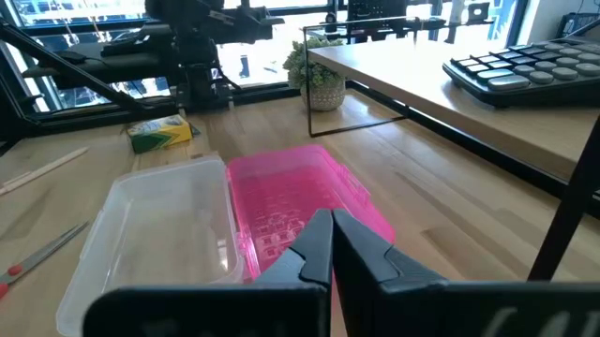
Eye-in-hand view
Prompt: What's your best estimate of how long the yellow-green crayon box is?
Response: 3.7 inches

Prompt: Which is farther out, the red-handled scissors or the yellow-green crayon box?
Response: the yellow-green crayon box

